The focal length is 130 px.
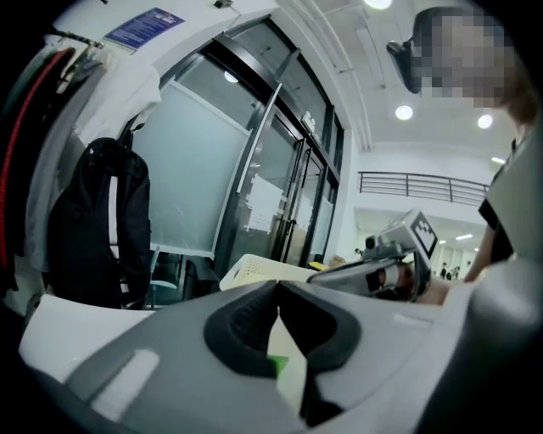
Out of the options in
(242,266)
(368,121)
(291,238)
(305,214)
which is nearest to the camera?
(242,266)

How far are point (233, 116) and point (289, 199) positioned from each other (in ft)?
3.794

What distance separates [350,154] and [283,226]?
304.0 centimetres

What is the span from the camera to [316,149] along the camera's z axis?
6.771 ft

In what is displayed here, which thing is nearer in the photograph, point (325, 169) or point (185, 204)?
point (185, 204)

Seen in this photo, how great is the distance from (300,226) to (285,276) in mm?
1668

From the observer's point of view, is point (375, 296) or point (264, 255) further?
point (264, 255)

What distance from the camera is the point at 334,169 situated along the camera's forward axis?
9.036 ft

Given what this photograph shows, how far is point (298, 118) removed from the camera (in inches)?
61.17

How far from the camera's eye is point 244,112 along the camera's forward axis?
3.648ft

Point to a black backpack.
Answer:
[101,228]

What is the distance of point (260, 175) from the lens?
1.326 metres

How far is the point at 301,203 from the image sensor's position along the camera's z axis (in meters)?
1.973

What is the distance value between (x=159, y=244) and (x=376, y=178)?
5.222 meters

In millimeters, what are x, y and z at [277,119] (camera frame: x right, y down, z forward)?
(31, -1242, 1389)

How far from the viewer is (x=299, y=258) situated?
2.187m

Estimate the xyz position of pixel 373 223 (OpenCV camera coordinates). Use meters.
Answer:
(3.727, 0.247, 4.157)

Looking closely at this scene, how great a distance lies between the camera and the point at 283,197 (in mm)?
1642
